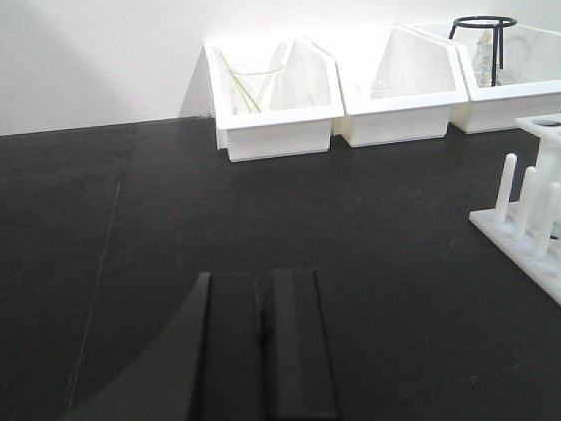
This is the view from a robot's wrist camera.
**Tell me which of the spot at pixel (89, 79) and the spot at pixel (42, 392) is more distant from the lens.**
the spot at pixel (89, 79)

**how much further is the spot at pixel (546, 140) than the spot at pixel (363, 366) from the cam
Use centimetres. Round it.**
approximately 33 cm

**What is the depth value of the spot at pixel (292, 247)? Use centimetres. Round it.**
approximately 46 cm

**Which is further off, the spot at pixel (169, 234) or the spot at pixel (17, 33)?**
the spot at pixel (17, 33)

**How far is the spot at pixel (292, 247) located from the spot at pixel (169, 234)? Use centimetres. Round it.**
approximately 12 cm

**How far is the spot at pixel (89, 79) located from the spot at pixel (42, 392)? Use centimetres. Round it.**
approximately 55 cm

